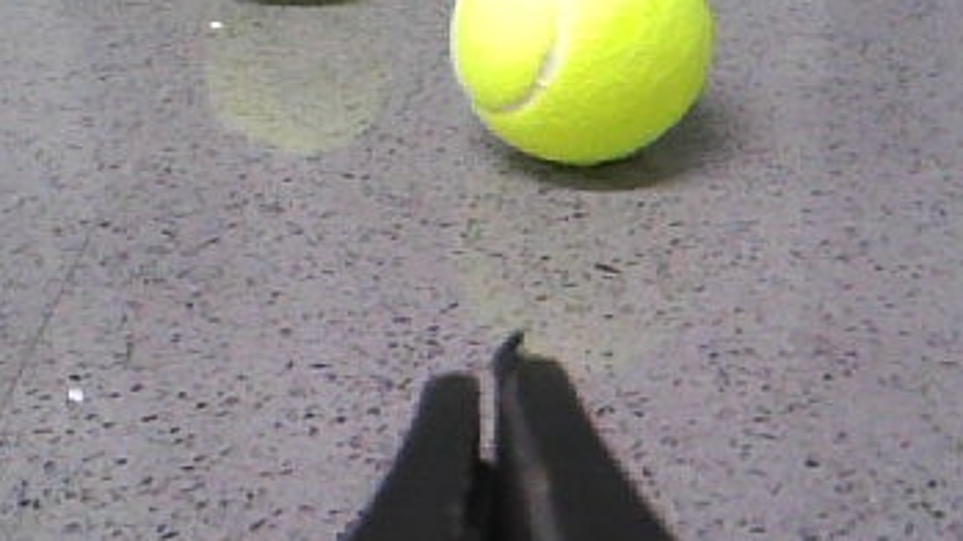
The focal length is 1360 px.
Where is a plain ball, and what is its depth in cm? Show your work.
Location: (583, 31)
Edge pixels: (451, 37), (713, 37)
Size in pixels = 713 - 451 = 262 px
Physical size ≈ 6.6 cm
Distance from the camera = focal length * physical size / size in pixels = 1360 * 6.6 / 262 = 34.3 cm
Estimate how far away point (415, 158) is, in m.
0.361
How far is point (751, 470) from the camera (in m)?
0.248
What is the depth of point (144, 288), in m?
0.305
